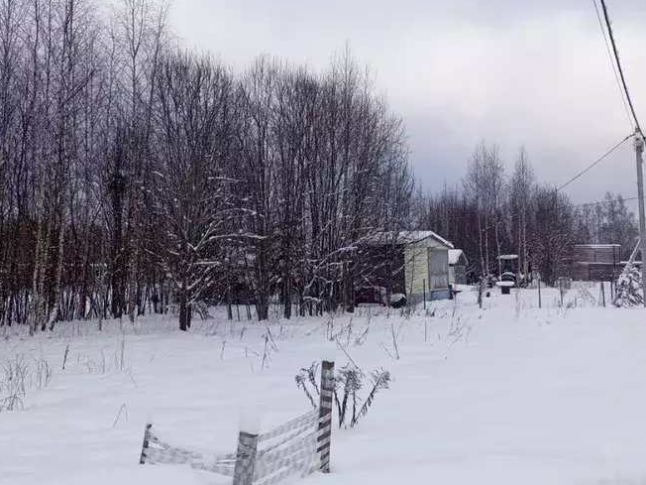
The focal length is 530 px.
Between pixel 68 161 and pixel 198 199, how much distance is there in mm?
4798

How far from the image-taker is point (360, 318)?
19.7m

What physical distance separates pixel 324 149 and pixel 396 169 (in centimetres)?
600

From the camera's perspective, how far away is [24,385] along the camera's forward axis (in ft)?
29.0

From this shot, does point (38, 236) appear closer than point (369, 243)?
Yes

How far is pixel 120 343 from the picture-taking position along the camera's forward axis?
1412 cm

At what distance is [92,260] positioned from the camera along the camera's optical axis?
2032cm

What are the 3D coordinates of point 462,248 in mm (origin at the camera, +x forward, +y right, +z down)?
(58628, 15698, 629)

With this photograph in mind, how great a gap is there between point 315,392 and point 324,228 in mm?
14054

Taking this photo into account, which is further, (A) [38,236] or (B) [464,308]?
(B) [464,308]

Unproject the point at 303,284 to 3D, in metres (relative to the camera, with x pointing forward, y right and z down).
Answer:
(22.34, -0.78, 1.71)

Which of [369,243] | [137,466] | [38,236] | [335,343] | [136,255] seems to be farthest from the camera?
[369,243]

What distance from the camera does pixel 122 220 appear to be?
65.9ft

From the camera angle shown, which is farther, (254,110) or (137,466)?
(254,110)

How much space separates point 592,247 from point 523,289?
24.9 meters

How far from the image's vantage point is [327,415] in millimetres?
4384

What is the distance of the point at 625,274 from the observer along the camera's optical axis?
897 inches

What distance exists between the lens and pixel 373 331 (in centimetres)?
1556

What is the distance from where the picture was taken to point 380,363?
34.1 ft

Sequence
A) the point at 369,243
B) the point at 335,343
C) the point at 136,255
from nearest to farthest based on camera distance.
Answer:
1. the point at 335,343
2. the point at 136,255
3. the point at 369,243

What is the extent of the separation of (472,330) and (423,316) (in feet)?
15.6

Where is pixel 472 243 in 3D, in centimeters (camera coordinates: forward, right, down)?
(5769, 1657, 8)

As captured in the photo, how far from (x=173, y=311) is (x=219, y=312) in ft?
9.68
